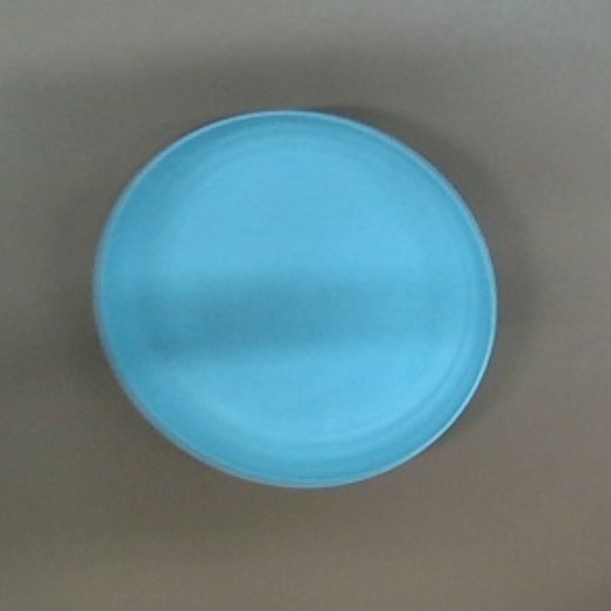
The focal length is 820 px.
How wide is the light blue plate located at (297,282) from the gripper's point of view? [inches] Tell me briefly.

8.0 inches or so.

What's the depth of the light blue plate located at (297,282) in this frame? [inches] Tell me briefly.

It's about 16.5 inches away.

